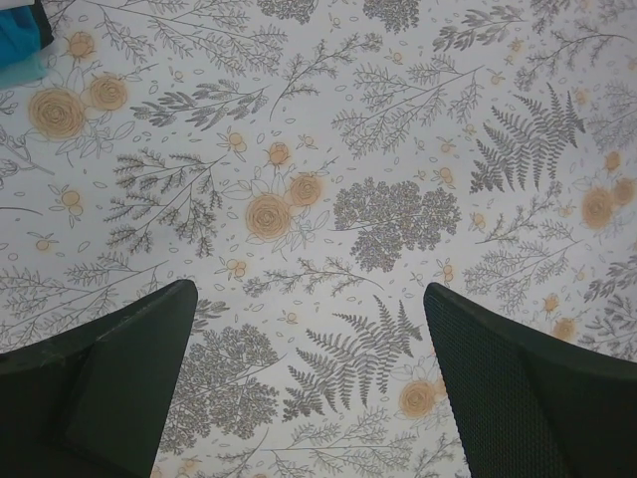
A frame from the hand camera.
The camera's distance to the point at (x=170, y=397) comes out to 0.128 m.
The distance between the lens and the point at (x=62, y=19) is 0.294 m.
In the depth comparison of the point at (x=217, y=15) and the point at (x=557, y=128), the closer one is the point at (x=217, y=15).
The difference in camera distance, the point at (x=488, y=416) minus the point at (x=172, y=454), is -0.246 m.
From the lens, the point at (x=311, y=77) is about 0.343 m away.
